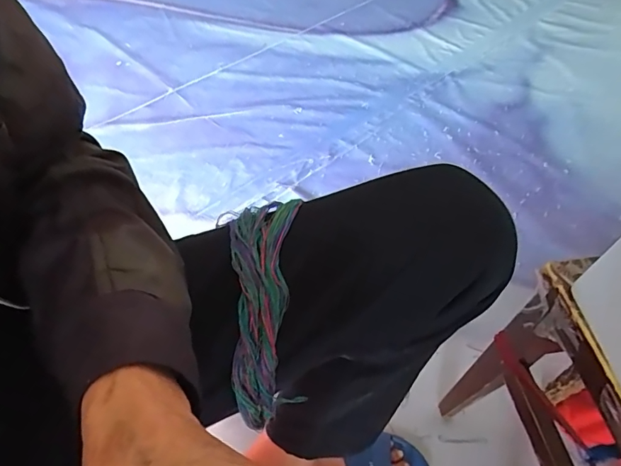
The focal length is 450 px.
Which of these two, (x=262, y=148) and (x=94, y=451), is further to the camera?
(x=262, y=148)

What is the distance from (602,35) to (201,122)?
1551 millimetres

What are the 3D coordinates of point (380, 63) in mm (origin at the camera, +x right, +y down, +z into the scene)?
(210, -508, 1358)

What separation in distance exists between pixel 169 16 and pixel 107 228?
4.556 ft

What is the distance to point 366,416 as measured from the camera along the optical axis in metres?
0.542

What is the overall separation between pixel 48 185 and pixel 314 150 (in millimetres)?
868

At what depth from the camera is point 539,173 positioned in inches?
44.43

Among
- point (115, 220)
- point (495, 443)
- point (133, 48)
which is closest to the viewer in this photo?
point (115, 220)

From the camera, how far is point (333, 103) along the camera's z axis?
124.7cm

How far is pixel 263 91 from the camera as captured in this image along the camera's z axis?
1.249 meters

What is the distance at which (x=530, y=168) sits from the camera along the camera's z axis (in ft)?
3.729

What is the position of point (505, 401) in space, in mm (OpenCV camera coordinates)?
(324, 281, 754)

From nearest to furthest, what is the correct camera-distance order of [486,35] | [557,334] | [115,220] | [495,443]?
1. [115,220]
2. [557,334]
3. [495,443]
4. [486,35]

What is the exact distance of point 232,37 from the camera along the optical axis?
1.380 metres

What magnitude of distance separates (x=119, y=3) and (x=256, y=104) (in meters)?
0.692

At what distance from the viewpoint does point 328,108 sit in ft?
4.055

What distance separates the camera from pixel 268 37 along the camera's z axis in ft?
4.506

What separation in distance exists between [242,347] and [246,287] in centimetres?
4.3

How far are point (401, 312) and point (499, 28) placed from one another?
160.0cm

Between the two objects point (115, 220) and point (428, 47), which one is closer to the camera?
point (115, 220)

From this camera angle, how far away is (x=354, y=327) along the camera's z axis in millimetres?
336

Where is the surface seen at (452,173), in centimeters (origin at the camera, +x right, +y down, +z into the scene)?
(11.3, -4.8, 36.1)

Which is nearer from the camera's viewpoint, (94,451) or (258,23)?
(94,451)
